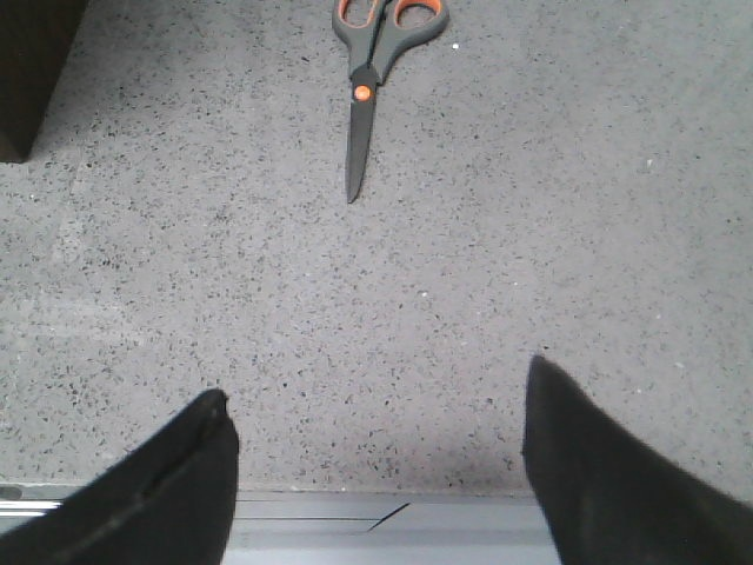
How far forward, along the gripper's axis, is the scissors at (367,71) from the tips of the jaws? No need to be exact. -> About 30 centimeters, forward only.
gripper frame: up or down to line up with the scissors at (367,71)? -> It's up.
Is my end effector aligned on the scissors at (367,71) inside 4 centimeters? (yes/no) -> No
